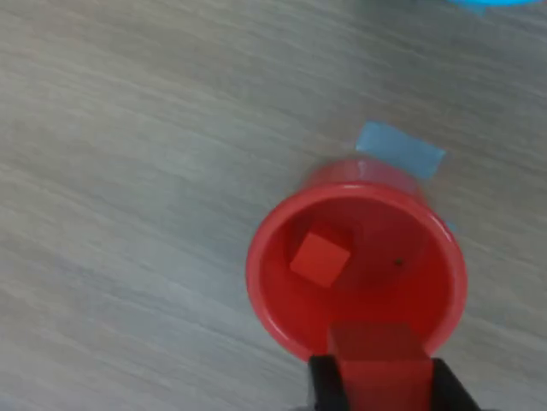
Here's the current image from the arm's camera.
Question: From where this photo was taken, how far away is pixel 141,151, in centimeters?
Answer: Roughly 30.8 centimeters from the viewpoint.

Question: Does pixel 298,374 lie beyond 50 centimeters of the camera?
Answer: No

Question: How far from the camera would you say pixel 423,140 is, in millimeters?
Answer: It's about 275 millimeters away.

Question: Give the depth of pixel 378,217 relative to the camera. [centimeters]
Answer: 28.6 centimeters, roughly.

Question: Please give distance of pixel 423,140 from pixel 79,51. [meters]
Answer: Estimated: 0.195 meters.

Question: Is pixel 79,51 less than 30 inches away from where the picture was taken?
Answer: Yes

